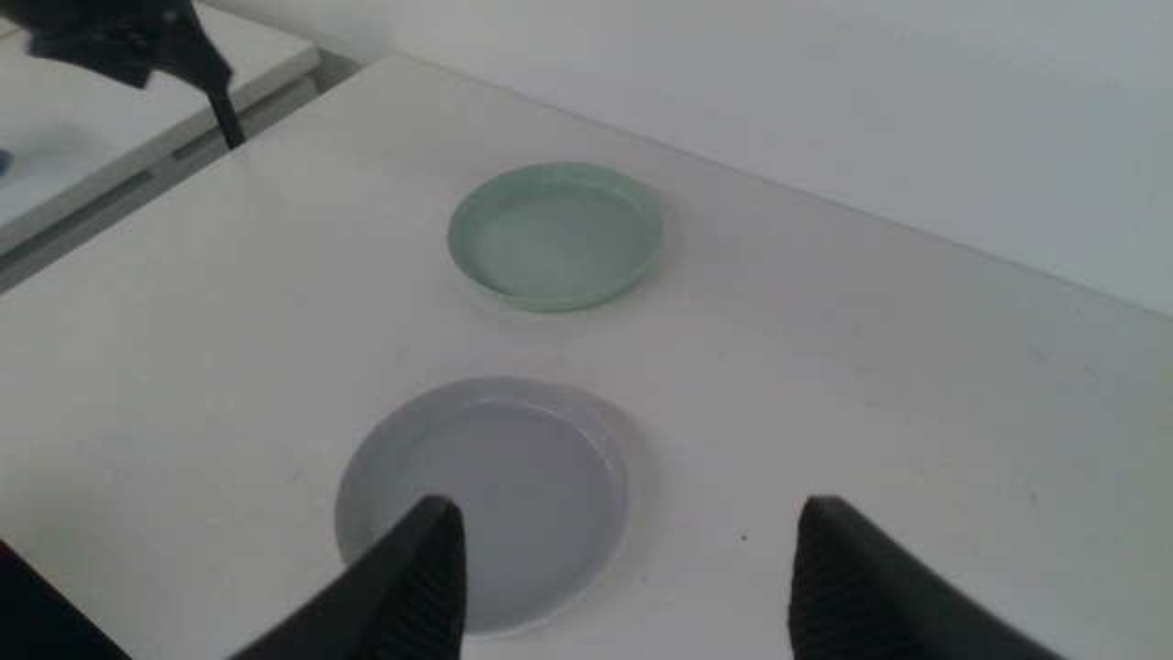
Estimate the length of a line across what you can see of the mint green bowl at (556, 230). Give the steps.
Physical span: about 17.9 cm
Edges: (448, 237), (660, 237)
Apparent span = 660 - 448 = 212 px
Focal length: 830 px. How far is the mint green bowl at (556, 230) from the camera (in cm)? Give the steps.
Distance = focal length * physical span / apparent span = 830 * 17.9 / 212 = 70.1 cm
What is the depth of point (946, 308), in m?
0.627
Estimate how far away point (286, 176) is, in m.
0.797
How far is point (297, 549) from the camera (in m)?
0.517
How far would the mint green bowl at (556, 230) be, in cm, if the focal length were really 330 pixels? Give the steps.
Distance = focal length * physical span / apparent span = 330 * 17.9 / 212 = 27.9 cm
